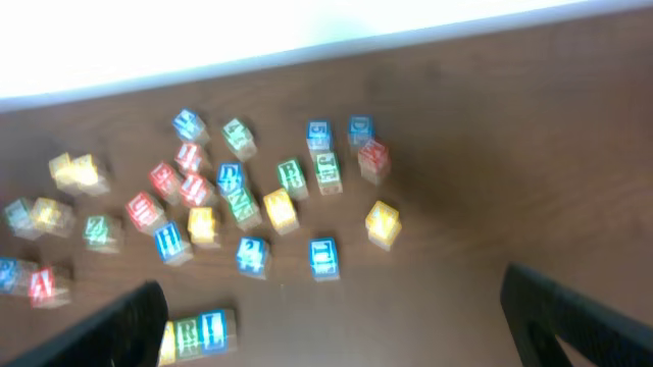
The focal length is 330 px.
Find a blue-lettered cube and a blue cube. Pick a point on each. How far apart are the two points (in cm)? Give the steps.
Blue-lettered cube: pixel (173, 248), depth ≈ 41.5 cm
Blue cube: pixel (230, 178), depth ≈ 43.2 cm
Offset in the image plane ≈ 11.0 cm
Depth offset = 43.2 − 41.5 = 1.7 cm
Total distance = √(offset in the image plane² + depth offset²) = √(11.0² + 1.7²) = 11.1 cm
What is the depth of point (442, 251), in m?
0.397
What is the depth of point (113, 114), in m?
0.536
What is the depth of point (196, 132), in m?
0.490
